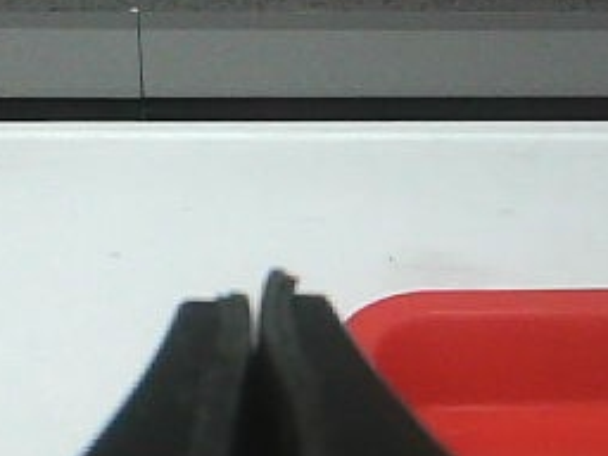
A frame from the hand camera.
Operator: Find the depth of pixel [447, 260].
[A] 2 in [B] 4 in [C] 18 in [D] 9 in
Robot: C
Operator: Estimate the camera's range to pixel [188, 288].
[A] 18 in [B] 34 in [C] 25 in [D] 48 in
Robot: A
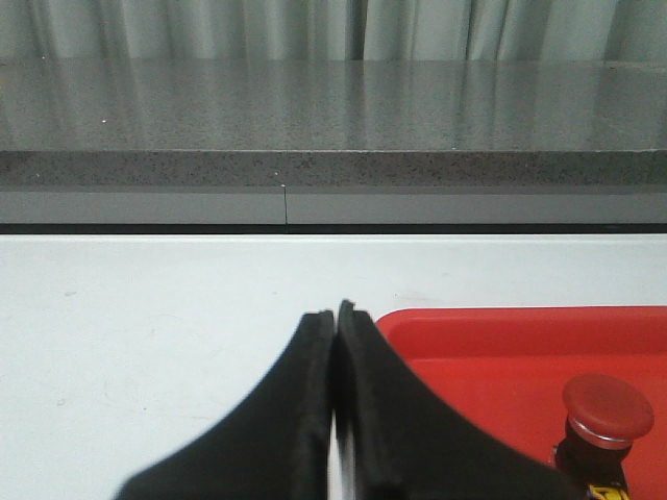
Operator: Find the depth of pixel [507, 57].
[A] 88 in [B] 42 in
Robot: B
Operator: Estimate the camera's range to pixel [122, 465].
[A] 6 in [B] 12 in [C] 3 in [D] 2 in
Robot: B
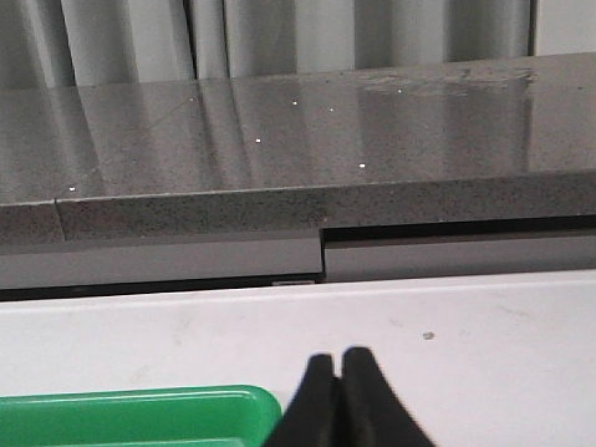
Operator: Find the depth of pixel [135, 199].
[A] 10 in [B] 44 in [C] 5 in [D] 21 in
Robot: D
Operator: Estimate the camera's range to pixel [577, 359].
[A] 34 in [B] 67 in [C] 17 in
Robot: C
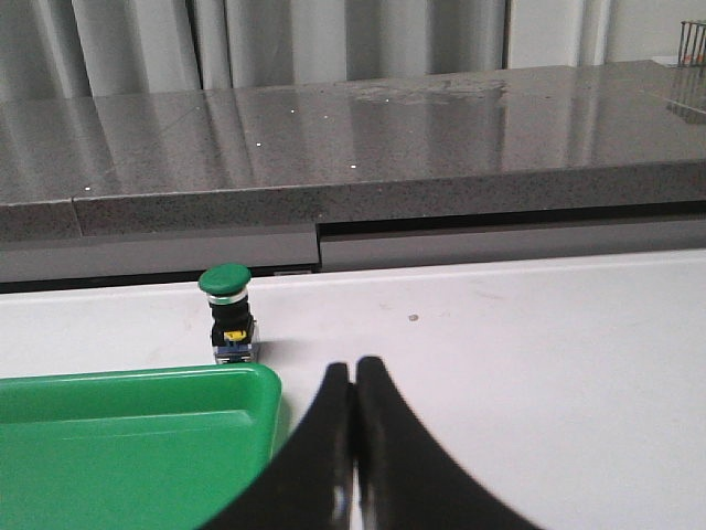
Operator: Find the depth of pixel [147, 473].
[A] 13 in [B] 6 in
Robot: A
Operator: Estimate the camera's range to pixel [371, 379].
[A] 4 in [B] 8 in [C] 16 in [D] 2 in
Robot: A
